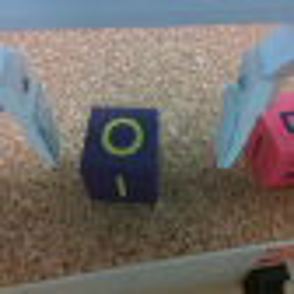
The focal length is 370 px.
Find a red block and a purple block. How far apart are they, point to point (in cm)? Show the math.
Red block: pixel (271, 148), depth: about 17.2 cm
Purple block: pixel (120, 155), depth: about 15.8 cm
Gap in the image plane: about 6.9 cm
Depth gap = 17.2 - 15.8 = 1.4 cm
Total distance = sqrt(gap in the image plane^2 + depth gap^2) = sqrt(6.9^2 + 1.4^2) = 7.0 cm
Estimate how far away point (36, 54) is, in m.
0.253
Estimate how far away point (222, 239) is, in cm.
17.8
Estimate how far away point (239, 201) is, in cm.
18.9
